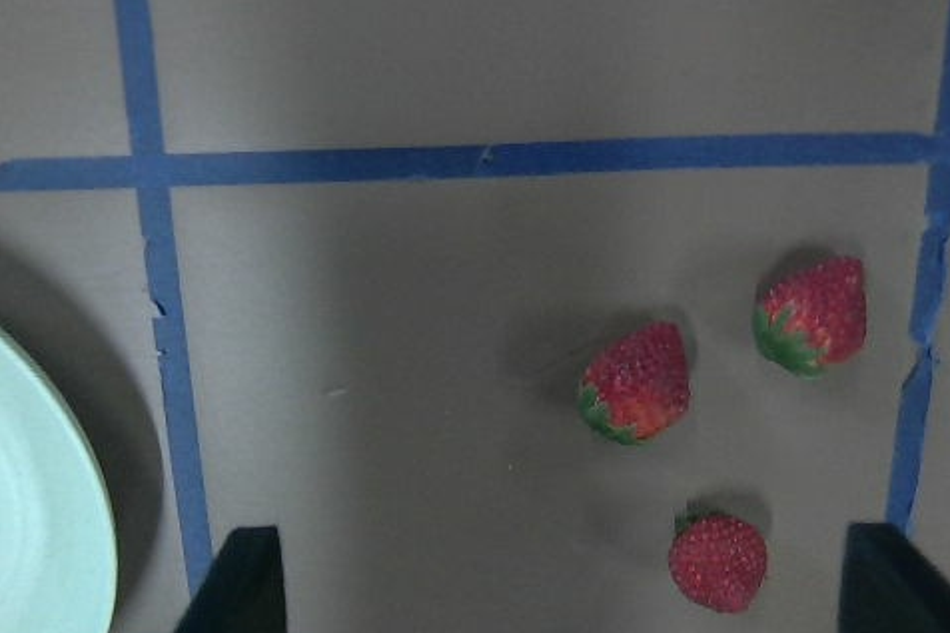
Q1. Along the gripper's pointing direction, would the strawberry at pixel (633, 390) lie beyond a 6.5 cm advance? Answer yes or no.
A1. yes

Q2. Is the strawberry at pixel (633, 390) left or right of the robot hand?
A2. right

